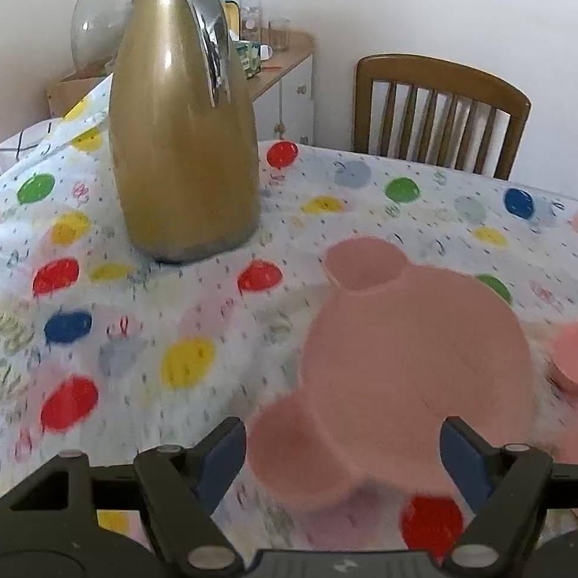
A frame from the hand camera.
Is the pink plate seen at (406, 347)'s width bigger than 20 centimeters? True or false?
False.
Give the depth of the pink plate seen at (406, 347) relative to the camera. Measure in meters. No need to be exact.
0.34 meters.
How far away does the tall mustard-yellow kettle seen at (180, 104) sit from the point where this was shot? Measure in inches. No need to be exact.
12 inches.
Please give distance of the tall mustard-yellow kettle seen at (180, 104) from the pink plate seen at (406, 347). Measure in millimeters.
261 millimeters.
